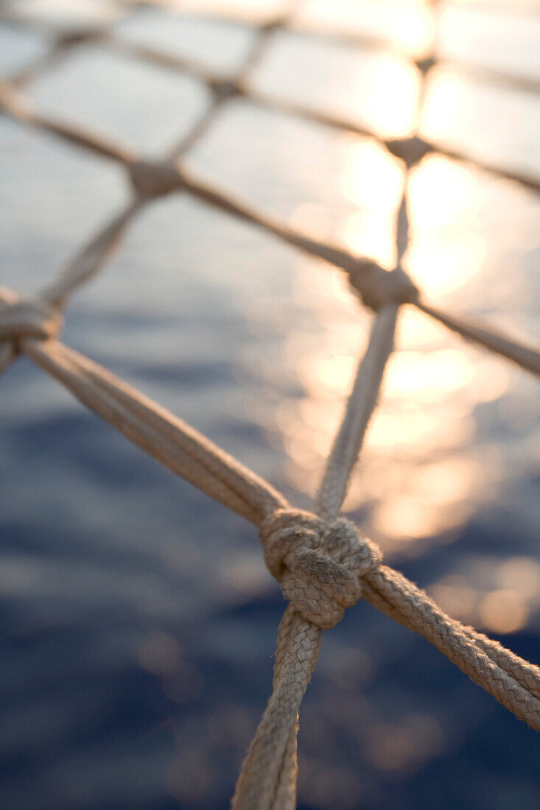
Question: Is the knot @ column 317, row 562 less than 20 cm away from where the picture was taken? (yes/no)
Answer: no

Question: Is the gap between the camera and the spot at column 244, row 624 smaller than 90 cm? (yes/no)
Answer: yes

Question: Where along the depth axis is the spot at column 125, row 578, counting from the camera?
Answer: 42.8 cm

